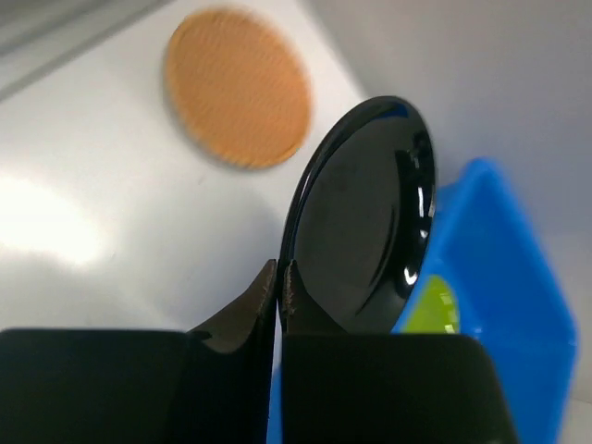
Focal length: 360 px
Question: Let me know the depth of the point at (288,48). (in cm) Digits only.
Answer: 44.0

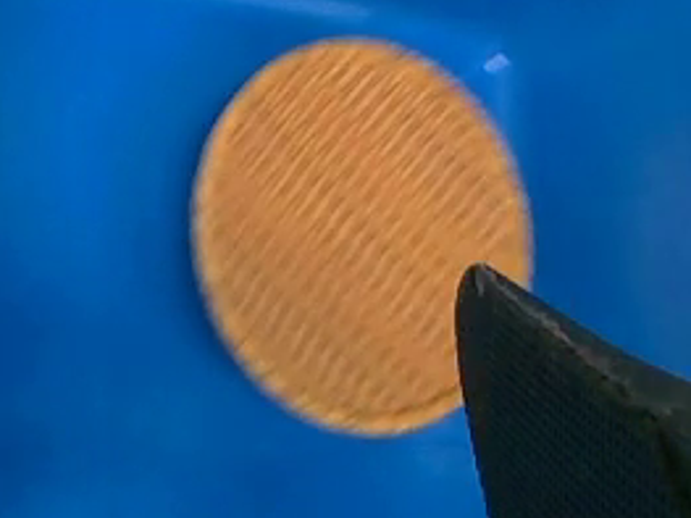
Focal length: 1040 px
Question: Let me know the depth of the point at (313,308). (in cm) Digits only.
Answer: 45.8

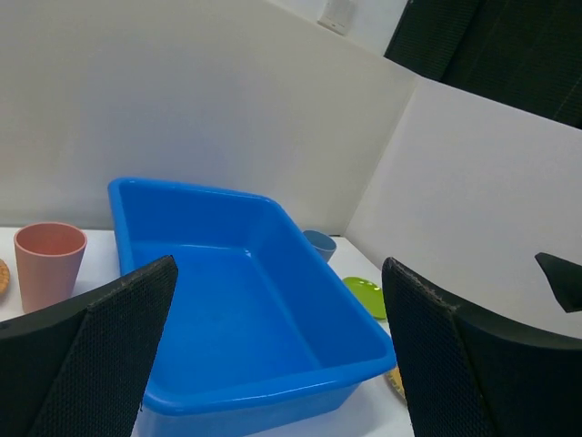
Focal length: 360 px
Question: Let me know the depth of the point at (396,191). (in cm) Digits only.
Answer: 107.9

